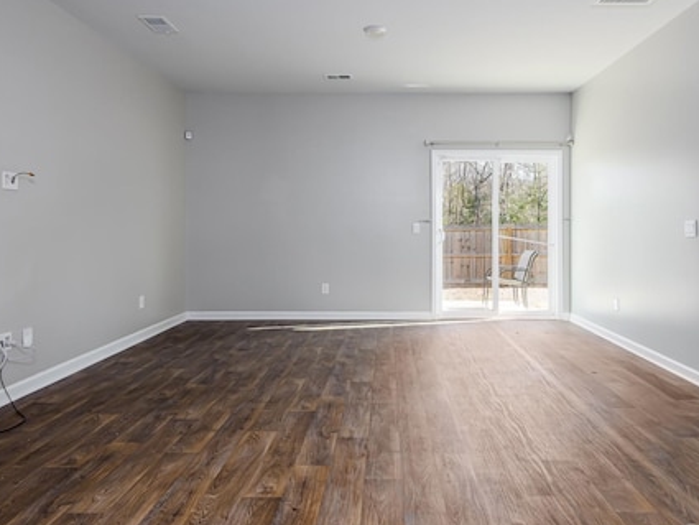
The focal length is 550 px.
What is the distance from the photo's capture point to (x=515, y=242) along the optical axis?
6.40 metres

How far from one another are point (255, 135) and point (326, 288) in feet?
6.42

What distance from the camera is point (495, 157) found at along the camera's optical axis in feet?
20.6

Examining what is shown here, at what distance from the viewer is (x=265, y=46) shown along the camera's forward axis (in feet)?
15.4

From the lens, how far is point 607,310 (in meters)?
5.19

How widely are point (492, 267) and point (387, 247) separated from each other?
1282 mm

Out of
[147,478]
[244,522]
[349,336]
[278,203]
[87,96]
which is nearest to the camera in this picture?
[244,522]

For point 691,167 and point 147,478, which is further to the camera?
point 691,167

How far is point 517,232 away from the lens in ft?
21.0

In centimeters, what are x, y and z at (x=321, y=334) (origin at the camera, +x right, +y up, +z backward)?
(-27, -72, -558)

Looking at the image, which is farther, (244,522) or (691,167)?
(691,167)

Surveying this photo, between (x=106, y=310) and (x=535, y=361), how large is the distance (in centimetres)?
356

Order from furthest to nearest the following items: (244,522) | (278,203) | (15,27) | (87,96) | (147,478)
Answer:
(278,203) → (87,96) → (15,27) → (147,478) → (244,522)

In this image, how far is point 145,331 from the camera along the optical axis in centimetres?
552

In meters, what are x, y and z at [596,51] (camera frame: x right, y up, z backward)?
(2.18, 1.86, -4.61)

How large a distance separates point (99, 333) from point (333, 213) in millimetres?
2766

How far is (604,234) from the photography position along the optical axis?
207 inches

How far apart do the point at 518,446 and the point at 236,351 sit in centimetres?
289

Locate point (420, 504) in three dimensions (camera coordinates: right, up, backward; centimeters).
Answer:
(28, -93, -214)

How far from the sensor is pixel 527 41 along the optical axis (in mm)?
4401

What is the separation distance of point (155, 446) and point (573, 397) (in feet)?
7.96

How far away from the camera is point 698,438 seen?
2681 millimetres
